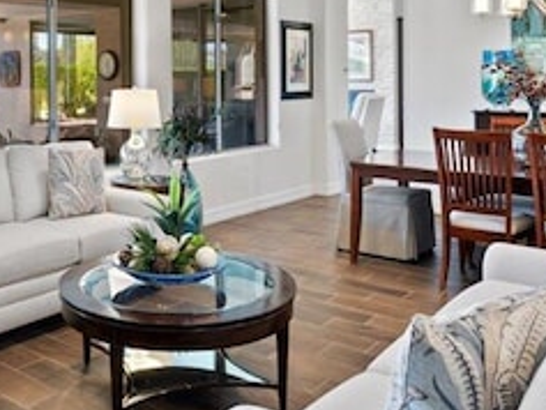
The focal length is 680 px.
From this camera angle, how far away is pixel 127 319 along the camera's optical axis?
2.52m

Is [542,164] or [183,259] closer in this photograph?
[183,259]

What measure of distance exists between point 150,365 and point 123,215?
4.09 ft

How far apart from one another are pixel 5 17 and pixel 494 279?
3.47 m

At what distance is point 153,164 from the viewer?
5.56 meters

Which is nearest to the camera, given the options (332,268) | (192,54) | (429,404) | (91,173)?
(429,404)

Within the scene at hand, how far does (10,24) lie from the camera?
177 inches

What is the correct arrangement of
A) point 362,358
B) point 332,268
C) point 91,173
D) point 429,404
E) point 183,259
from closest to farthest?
1. point 429,404
2. point 183,259
3. point 362,358
4. point 91,173
5. point 332,268

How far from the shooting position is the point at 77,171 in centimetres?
411

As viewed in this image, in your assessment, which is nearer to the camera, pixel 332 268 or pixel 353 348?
pixel 353 348

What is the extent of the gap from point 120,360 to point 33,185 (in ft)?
5.94

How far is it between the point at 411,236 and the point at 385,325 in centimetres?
131

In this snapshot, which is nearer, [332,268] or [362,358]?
[362,358]

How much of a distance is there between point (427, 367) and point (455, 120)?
18.1 feet

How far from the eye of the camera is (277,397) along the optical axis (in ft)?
9.92

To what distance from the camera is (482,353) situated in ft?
5.00

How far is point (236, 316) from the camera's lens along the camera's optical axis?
2592 millimetres

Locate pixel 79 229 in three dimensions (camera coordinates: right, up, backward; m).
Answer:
(-1.10, -0.14, -3.81)

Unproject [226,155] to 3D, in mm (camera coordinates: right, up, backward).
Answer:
(-459, 482, -6498)

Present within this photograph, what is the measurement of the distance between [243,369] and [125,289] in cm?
68

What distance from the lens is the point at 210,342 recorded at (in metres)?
2.53

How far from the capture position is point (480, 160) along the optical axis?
429 centimetres

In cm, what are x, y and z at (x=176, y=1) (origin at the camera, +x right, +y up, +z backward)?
(-87, 184, -591)
